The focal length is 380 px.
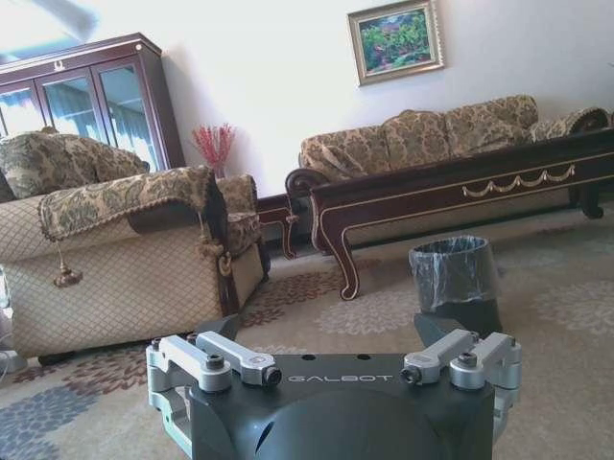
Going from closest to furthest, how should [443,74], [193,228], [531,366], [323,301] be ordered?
[531,366] → [193,228] → [323,301] → [443,74]

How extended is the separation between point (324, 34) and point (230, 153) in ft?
4.604

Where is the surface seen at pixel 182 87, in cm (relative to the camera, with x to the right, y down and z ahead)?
(-120.0, -140.9, 358.4)

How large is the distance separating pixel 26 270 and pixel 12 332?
0.264 metres

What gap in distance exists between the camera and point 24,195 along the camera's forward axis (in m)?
1.427

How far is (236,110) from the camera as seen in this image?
141.34 inches

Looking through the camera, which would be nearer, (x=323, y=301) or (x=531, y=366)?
(x=531, y=366)

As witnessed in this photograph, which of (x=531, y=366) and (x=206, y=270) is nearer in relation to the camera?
(x=531, y=366)

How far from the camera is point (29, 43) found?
11.204 ft

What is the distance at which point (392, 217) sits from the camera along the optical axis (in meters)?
1.558

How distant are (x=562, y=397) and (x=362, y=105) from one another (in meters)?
3.182

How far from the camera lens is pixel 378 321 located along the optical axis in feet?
4.374

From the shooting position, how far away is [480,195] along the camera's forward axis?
1557 millimetres

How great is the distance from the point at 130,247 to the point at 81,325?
380 mm

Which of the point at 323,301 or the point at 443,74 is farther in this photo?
the point at 443,74

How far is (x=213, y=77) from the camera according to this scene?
11.682ft

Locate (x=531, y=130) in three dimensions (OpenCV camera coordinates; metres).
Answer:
(1.808, -0.848, 3.038)

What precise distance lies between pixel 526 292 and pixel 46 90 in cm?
391.0

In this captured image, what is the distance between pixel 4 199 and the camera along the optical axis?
1.452m

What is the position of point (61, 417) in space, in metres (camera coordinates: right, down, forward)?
(-0.706, 0.522, 1.073)

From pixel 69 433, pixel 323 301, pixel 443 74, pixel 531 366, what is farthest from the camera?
pixel 443 74

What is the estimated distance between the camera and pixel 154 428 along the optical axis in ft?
3.018

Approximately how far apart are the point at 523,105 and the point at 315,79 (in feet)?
5.969
